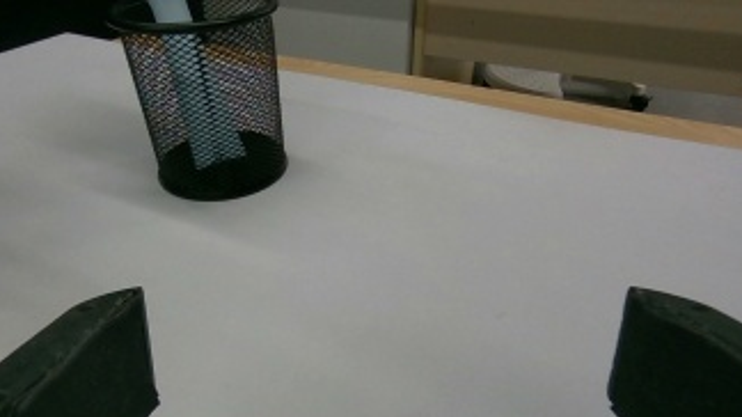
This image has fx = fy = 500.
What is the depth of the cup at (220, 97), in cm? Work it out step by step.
Physical span ≈ 7.5 cm
Edges: (141, 102), (278, 94)
Apparent span = √((278 - 141)² + (102 - 94)²) = 137 px
Distance = focal length · physical span / apparent span = 500 · 7.5 / 137 = 27.4 cm
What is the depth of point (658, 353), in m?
0.079
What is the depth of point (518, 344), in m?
0.203
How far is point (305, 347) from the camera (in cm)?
20.6
